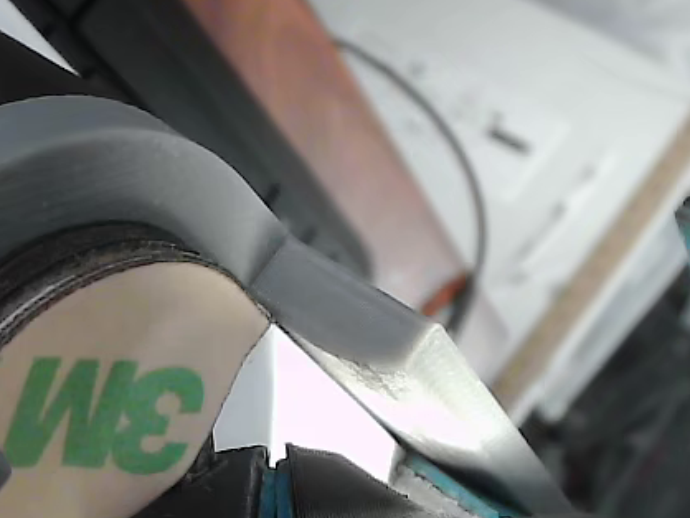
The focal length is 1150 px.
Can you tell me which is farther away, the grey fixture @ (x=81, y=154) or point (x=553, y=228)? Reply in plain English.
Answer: Point (x=553, y=228), I'd say.
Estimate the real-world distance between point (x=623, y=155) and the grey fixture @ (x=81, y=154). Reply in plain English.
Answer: I get 1.51m.
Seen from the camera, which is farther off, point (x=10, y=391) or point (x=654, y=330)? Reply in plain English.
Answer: Point (x=654, y=330) is deeper.
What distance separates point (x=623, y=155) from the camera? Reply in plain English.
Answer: Somewhere near 1.54m.
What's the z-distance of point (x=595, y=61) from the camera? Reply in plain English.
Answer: 1.64m.
